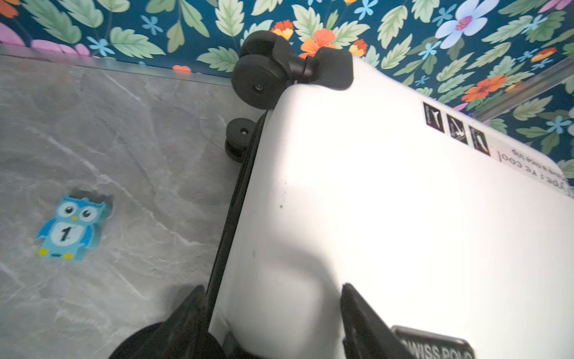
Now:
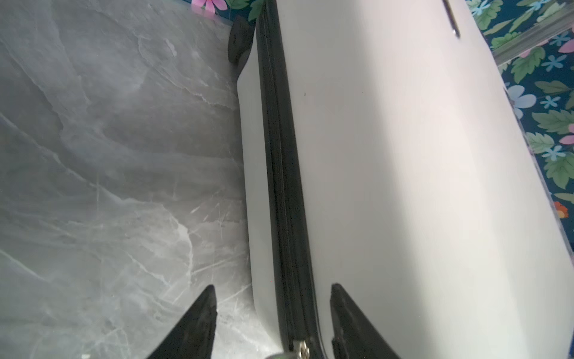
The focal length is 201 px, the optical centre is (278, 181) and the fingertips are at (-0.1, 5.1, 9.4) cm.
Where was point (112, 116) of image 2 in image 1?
[184, 181]
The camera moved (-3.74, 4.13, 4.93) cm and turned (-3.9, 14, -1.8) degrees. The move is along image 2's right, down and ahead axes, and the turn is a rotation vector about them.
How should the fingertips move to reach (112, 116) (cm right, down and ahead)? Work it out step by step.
Same point in image 1: (184, 181)
Lens distortion: small, but non-square pixels can throw off triangulation
Depth by eye: about 22.1 cm
Right of the camera: about -18.2 cm
Down from the camera: about -6.7 cm
Offset = (right, down, depth) - fingertips = (-18.2, -6.7, 22.1) - (-0.1, 5.1, 9.4) = (-18.1, -11.8, 12.7) cm
Would the fingertips close on that exact spot? no
